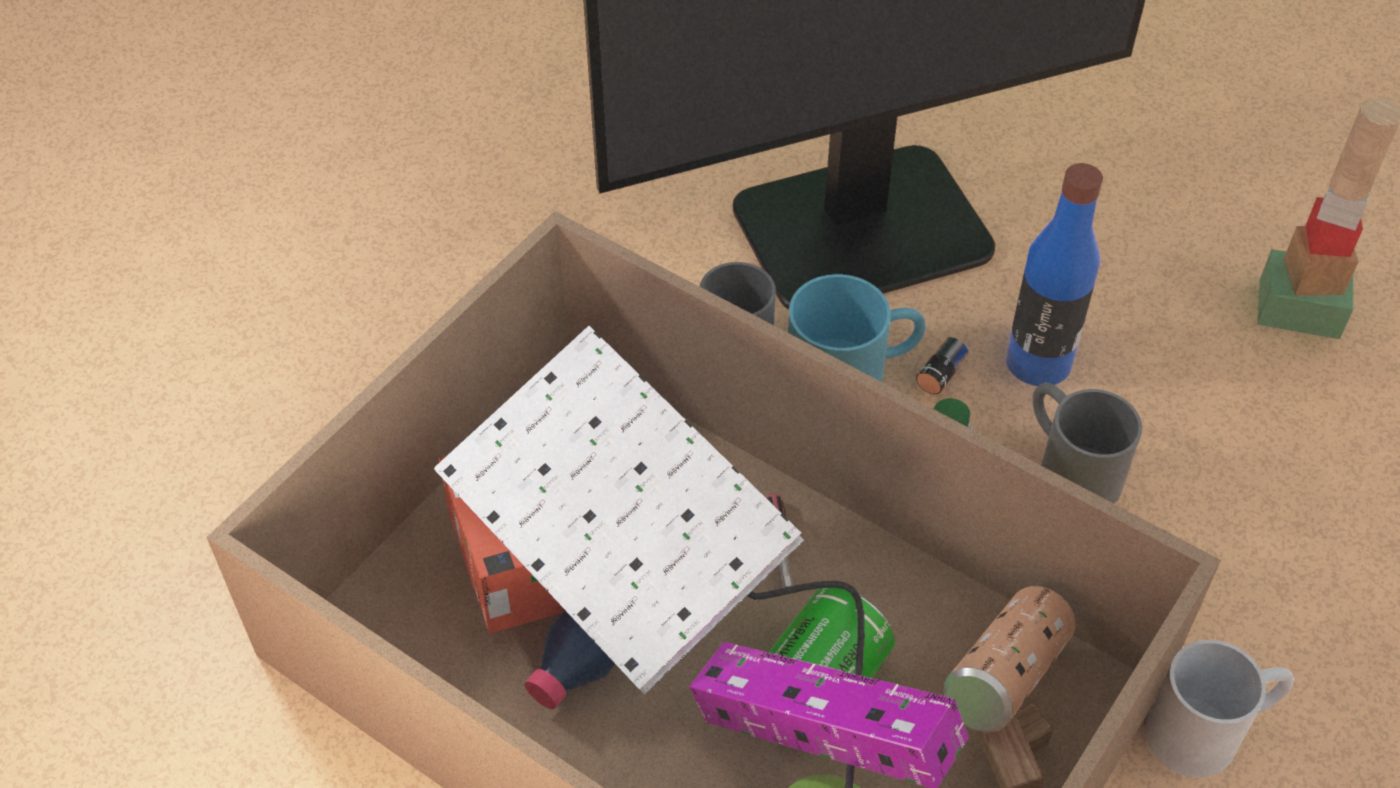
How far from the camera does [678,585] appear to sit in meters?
1.199

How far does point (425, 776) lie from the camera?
125.7 centimetres

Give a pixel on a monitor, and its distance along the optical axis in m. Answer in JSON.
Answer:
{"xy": [840, 86], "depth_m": 1.449}

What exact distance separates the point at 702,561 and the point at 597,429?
132 mm

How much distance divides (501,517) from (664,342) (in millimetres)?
245

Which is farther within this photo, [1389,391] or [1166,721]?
[1389,391]

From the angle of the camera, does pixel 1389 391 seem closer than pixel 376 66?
Yes

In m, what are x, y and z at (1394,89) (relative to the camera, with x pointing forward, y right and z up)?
(1.737, 0.725, 0.318)

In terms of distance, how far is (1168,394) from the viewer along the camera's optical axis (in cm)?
148.5

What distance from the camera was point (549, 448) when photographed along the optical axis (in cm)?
125.1

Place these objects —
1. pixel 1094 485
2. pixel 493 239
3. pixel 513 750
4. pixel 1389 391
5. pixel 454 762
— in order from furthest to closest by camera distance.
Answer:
pixel 493 239, pixel 1389 391, pixel 1094 485, pixel 454 762, pixel 513 750

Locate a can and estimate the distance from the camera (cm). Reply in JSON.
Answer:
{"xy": [1010, 658], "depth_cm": 120.1}

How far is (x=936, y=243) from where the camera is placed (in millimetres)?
1588

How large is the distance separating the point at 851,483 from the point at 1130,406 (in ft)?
0.785

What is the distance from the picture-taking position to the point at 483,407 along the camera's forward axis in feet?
4.671

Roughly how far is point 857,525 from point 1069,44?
0.488 metres

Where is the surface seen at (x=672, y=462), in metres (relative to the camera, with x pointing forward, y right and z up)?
(1.232, -0.020, -0.051)

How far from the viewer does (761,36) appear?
1.373 metres

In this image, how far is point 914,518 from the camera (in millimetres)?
1354
